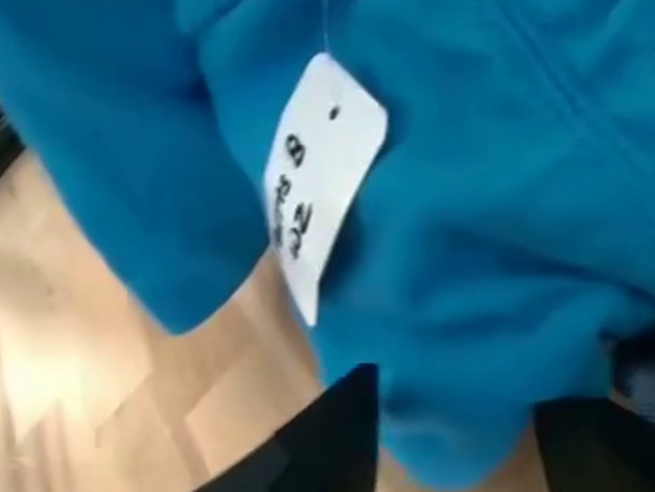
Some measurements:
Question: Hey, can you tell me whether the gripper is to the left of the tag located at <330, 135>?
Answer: no

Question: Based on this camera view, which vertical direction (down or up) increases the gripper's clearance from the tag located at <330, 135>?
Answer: down

